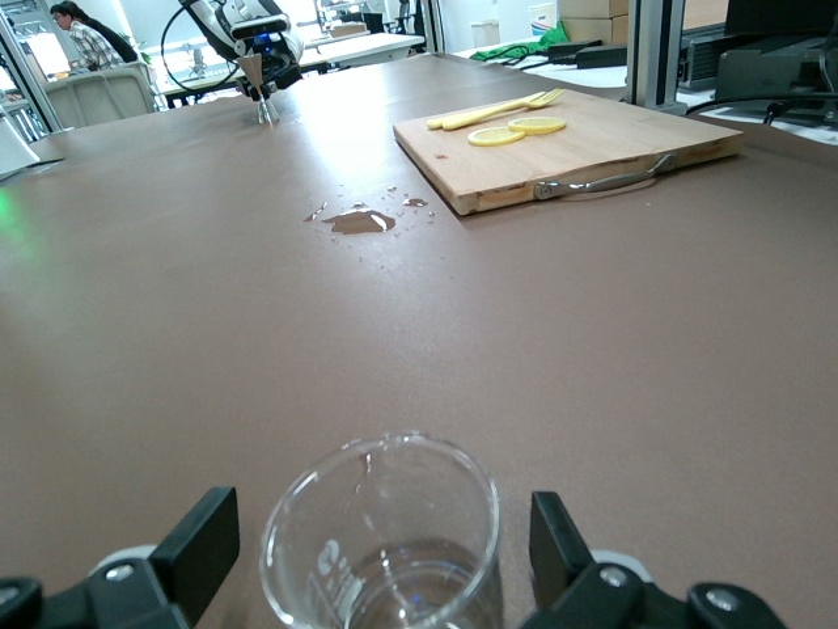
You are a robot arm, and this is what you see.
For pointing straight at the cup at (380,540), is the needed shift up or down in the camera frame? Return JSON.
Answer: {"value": "down"}
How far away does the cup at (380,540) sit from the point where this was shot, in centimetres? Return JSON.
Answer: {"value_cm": 16.3}
